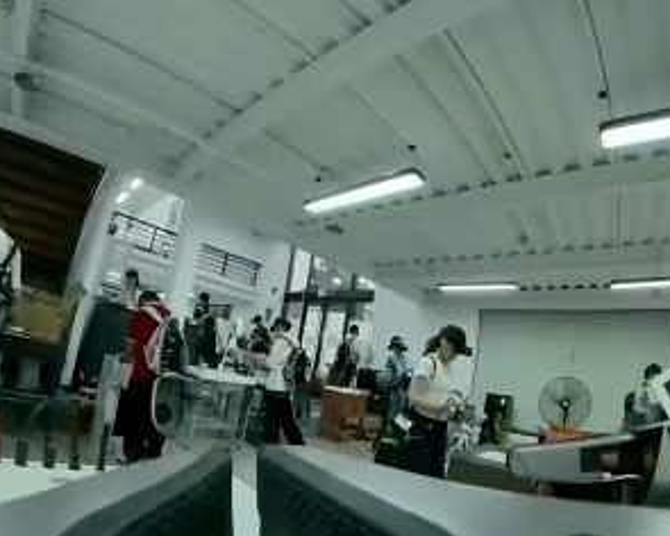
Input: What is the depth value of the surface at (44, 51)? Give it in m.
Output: Approximately 1.644 m
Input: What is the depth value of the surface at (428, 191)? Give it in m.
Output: Approximately 3.395 m
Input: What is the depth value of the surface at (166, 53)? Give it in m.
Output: Approximately 1.869 m
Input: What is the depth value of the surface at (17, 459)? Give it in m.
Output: Approximately 0.728 m
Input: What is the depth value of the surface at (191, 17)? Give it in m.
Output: Approximately 1.611 m
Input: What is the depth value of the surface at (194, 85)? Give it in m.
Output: Approximately 2.175 m
